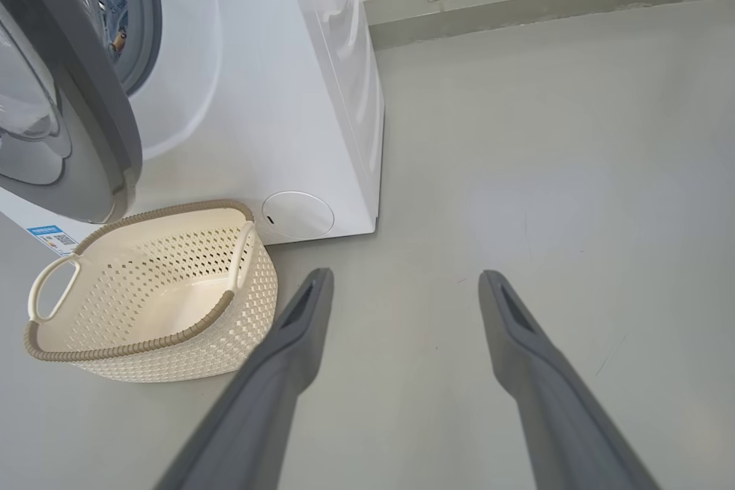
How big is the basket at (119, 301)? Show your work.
Physical size ≈ 29.9 cm
Edge pixels: (29, 315), (276, 278)
Size in the image = √((276 - 29)² + (315 - 278)²) = 250 px
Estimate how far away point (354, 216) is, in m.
0.54
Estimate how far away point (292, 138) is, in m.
0.44
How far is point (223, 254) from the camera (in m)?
0.57
